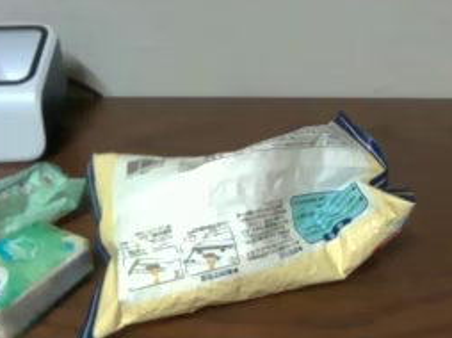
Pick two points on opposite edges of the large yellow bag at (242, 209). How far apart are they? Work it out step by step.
Real size ≈ 18.0 cm
Edge pixels: (98, 247), (386, 173)
Apparent size = √((386 - 98)² + (247 - 173)²) = 297 px
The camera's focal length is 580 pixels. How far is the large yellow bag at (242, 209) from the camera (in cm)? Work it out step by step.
Distance from the camera = focal length · real size / apparent size = 580 · 18.0 / 297 = 35.2 cm
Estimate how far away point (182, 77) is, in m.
0.60
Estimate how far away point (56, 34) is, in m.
0.52
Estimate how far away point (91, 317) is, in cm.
31.4
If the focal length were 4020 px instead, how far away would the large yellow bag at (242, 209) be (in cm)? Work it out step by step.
Distance from the camera = focal length · real size / apparent size = 4020 · 18.0 / 297 = 243.6 cm
